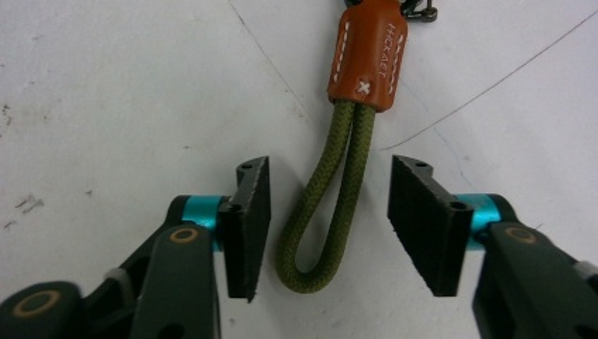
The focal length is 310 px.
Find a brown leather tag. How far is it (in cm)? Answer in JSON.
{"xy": [373, 26], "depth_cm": 9.9}
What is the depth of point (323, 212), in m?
0.113
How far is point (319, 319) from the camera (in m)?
0.113
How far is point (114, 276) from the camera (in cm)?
6.1
